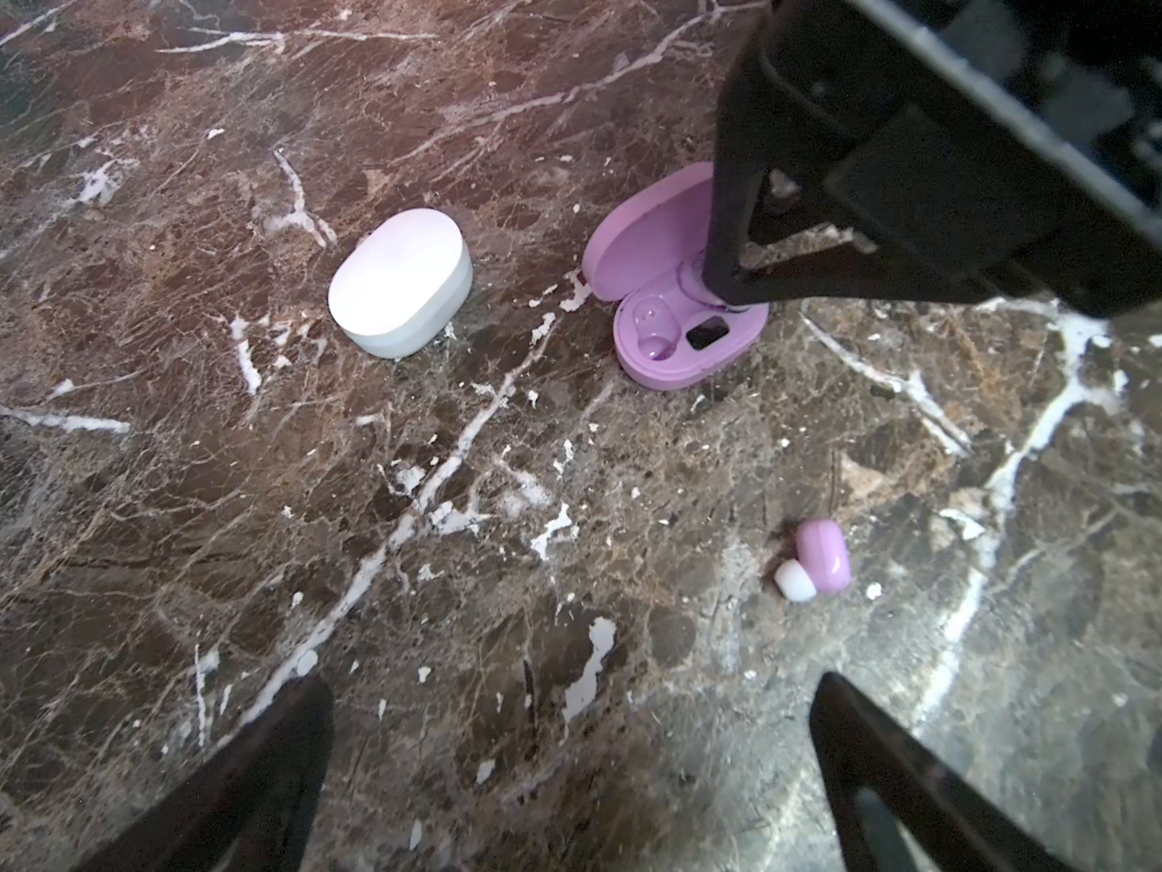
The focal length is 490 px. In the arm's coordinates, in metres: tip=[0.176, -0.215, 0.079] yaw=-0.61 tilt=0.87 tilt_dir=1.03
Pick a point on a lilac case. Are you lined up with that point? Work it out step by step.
Lilac case: at (645, 252)
Where the gripper would land if it went straight down: (576, 678)
Error right in the image ≈ 0.027 m
Error up in the image ≈ 0.129 m
Image right, in the arm's axes = (cos(yaw), sin(yaw)) = (cos(-0.61), sin(-0.61)) = (0.820, -0.573)
Image up, in the arm's axes = (-sin(yaw), cos(yaw)) = (0.573, 0.820)
Move = error right × image right + error up × image up = 0.027 × (0.820, -0.573) + 0.129 × (0.573, 0.820) = (0.096, 0.090) m
Goal = tip + move = (0.176, -0.215) + (0.096, 0.090) = (0.272, -0.125) m
Length of the move = √(0.096² + 0.090²) = 0.132 m
Lined up (within 0.02 m)? 0.132 ≥ 0.02, so no
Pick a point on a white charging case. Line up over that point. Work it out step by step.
White charging case: at (398, 292)
Where the gripper would land if it went straight down: (576, 678)
Error right in the image ≈ -0.065 m
Error up in the image ≈ 0.124 m
Image right, in the arm's axes = (cos(yaw), sin(yaw)) = (cos(-0.61), sin(-0.61)) = (0.820, -0.573)
Image up, in the arm's axes = (-sin(yaw), cos(yaw)) = (0.573, 0.820)
Move = error right × image right + error up × image up = -0.065 × (0.820, -0.573) + 0.124 × (0.573, 0.820) = (0.018, 0.139) m
Goal = tip + move = (0.176, -0.215) + (0.018, 0.139) = (0.194, -0.076) m
Length of the move = √(0.018² + 0.139²) = 0.140 m
Lined up before moving (within 0.02 m)? 0.140 ≥ 0.02, so no
